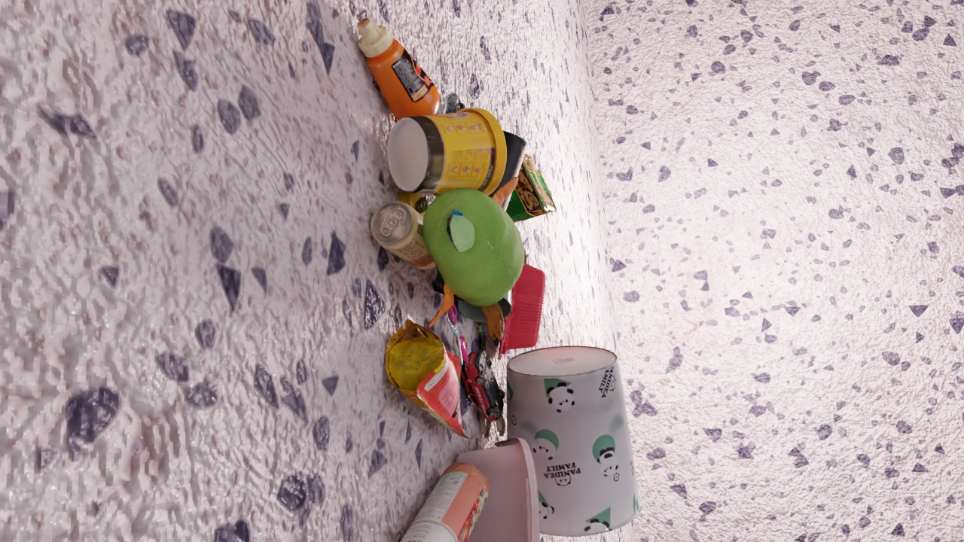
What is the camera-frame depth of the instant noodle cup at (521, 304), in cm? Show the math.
Opposite edges: (529, 265), (514, 350)
Physical size across the view ≈ 15.0 cm
Apparent size = √((529 − 514)² + (350 − 265)²) = 86 px
Focal length ≈ 690 px
Depth = focal length × physical size / apparent size = 690 × 15.0 / 86 = 120.3 cm
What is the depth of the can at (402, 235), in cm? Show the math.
Opposite edges: (369, 225), (434, 263)
Physical size across the view ≈ 9.3 cm
Apparent size = √((434 − 369)² + (263 − 225)²) = 75 px
Depth = focal length × physical size / apparent size = 690 × 9.3 / 75 = 85.6 cm
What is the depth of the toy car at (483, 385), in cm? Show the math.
Opposite edges: (469, 353), (497, 420)
Physical size across the view ≈ 11.3 cm
Apparent size = √((497 − 469)² + (420 − 353)²) = 73 px
Depth = focal length × physical size / apparent size = 690 × 11.3 / 73 = 106.8 cm
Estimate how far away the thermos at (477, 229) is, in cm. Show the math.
Opposite edges: (473, 190), (474, 306)
Physical size across the view ≈ 16.3 cm
Apparent size = √((474 − 473)² + (306 − 190)²) = 116 px
Depth = focal length × physical size / apparent size = 690 × 16.3 / 116 = 97.0 cm
